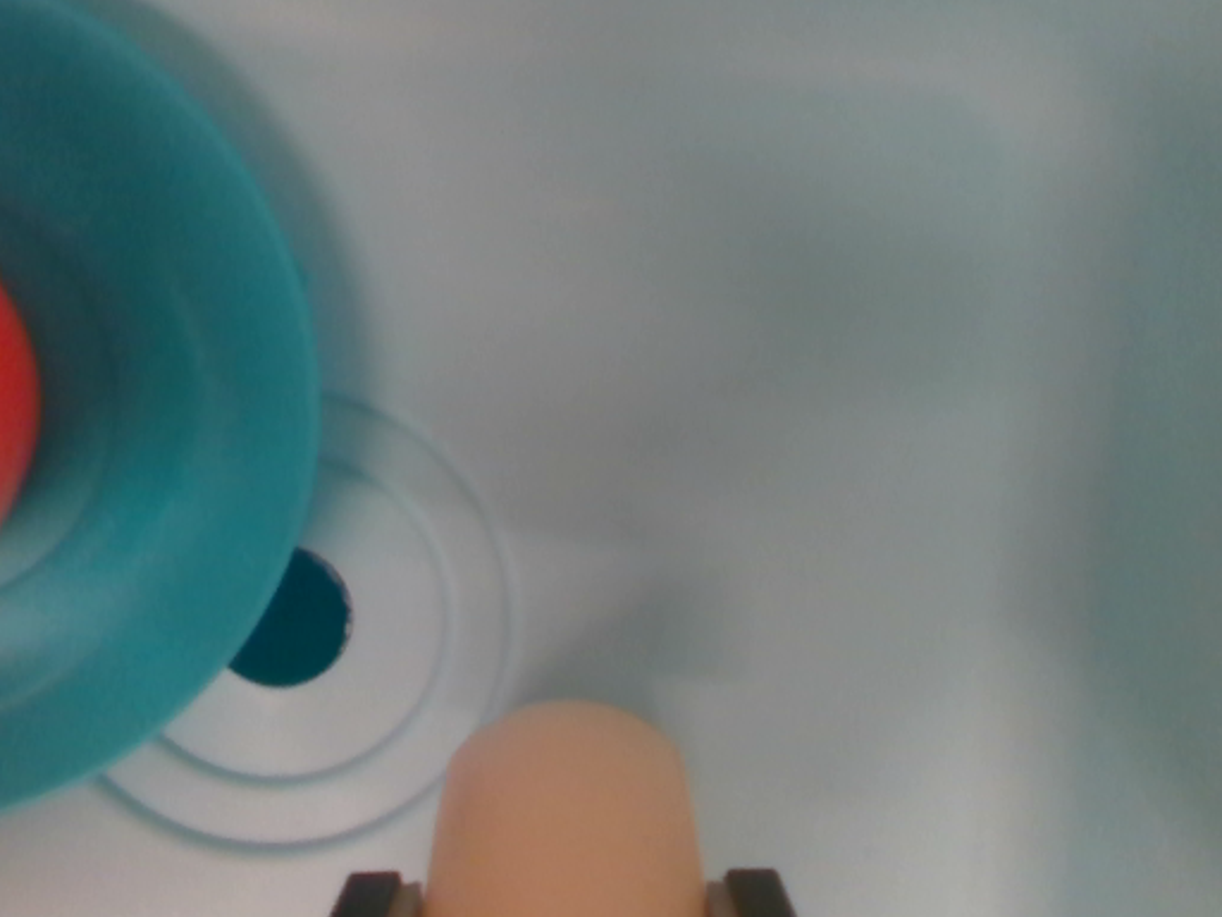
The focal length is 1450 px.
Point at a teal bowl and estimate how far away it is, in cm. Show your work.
Position in the image: (122, 223)
Edge pixels: (58, 1), (58, 786)
Size in the image = 786 − 1 = 785 px
Real size ≈ 9.0 cm
Depth = focal length × real size ÷ size in the image = 1450 × 9.0 ÷ 785 = 16.6 cm
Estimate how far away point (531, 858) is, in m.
0.14
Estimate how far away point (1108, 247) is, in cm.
17.6
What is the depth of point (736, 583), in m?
0.19
